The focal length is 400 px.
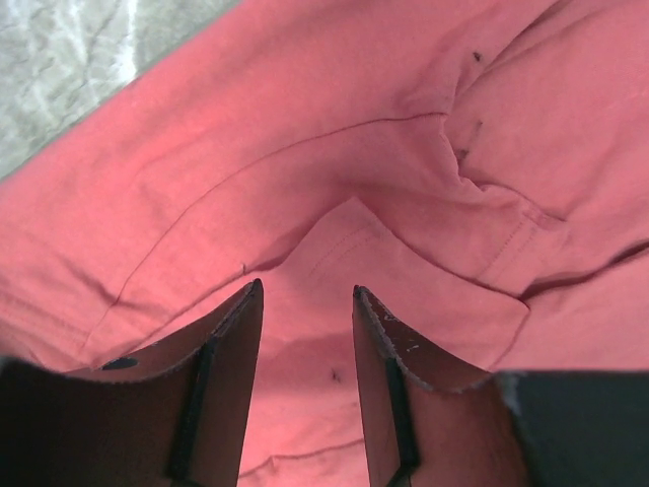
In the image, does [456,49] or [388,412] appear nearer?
[388,412]

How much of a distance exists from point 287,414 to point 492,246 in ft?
0.469

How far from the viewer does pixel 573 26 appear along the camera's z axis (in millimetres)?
156

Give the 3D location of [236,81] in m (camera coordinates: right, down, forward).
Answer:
(-0.037, -0.070, 0.169)

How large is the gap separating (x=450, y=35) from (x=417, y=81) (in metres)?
0.022

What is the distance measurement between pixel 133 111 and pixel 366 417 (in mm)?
156

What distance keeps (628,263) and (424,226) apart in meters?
0.100

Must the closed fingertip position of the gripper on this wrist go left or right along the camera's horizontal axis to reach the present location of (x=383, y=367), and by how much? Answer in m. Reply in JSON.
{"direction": "right", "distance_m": 0.018}

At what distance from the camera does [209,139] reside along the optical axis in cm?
17.7

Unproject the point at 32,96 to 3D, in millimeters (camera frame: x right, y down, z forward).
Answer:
(-128, -66, 174)

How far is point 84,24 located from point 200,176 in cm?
7.6

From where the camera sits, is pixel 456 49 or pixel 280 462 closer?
pixel 456 49

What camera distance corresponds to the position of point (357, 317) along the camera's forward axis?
13.6cm

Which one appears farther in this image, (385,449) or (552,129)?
(552,129)

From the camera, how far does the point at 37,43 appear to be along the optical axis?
16.7 cm

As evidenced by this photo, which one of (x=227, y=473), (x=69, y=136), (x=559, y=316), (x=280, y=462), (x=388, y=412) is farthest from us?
(x=280, y=462)

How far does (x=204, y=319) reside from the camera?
10.6 centimetres

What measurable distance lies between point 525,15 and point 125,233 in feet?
0.643

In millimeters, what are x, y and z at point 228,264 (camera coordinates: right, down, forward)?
(-47, 9, 196)

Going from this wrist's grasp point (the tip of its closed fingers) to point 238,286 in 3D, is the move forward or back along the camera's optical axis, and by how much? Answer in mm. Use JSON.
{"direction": "forward", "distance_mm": 49}

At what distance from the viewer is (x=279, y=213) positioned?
0.187 meters

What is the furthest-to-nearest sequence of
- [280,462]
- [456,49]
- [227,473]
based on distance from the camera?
[280,462], [456,49], [227,473]

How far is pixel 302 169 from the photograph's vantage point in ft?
0.589

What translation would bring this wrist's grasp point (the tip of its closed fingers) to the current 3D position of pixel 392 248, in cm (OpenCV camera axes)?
(3.9, -1.7, 3.7)

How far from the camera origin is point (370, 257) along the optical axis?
0.188 meters

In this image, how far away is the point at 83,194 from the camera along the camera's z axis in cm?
18.6

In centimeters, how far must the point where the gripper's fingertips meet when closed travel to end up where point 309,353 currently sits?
7.2
